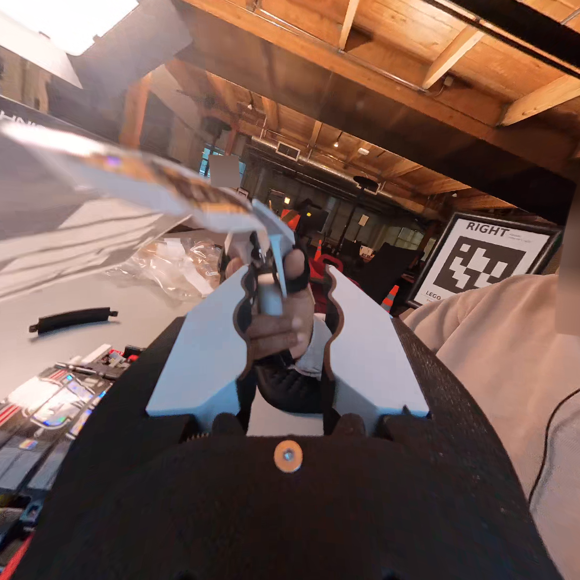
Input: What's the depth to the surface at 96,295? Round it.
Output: The depth is 0.44 m.
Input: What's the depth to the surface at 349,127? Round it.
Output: The depth is 3.52 m.
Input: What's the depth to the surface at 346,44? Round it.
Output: The depth is 3.19 m.
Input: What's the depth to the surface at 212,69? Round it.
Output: The depth is 3.38 m.
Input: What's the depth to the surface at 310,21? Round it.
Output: The depth is 3.13 m.
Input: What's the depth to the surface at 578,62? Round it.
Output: The depth is 2.00 m.
